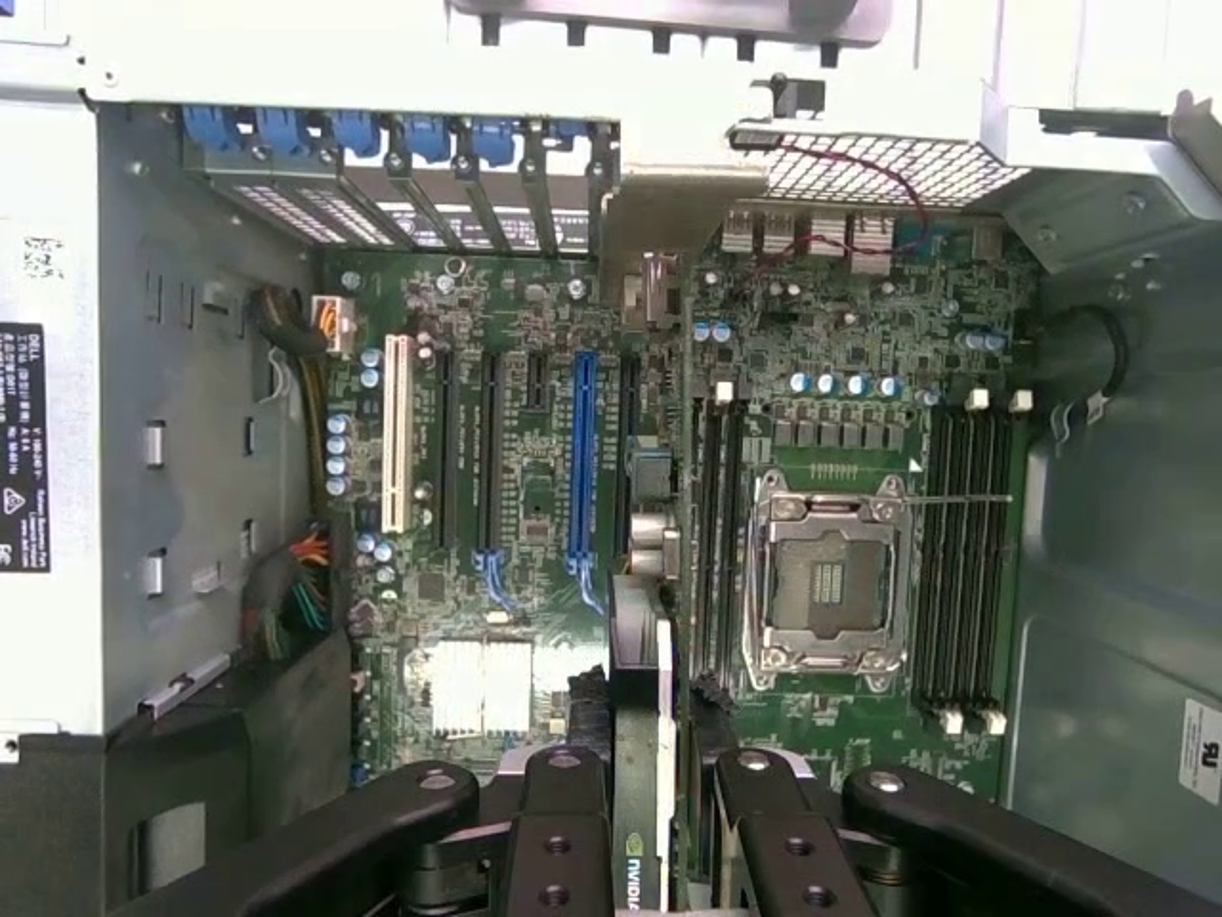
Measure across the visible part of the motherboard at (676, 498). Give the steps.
Actual span: about 31.5 cm
Opposite edges: (327, 486), (1016, 510)
Span in pixels = sqrt((1016 - 327)^2 + (510 - 486)^2) = 689 px
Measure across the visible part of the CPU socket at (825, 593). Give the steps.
Actual span: about 8.3 cm
Opposite edges: (821, 671), (832, 494)
Span in pixels = sqrt((832 - 821)^2 + (671 - 494)^2) = 177 px
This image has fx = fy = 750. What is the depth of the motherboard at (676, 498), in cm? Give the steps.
Distance = focal length * actual span / span in pixels = 750 * 31.5 / 689 = 34.3 cm
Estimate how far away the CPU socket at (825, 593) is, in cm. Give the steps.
Distance = focal length * actual span / span in pixels = 750 * 8.3 / 177 = 35.2 cm
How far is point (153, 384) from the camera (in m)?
0.217
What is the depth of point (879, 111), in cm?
18.8
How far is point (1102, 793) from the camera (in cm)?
29.0
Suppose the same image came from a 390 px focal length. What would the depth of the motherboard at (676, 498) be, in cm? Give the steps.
Distance = focal length * actual span / span in pixels = 390 * 31.5 / 689 = 17.8 cm
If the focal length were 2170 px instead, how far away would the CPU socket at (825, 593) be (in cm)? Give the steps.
Distance = focal length * actual span / span in pixels = 2170 * 8.3 / 177 = 101.8 cm
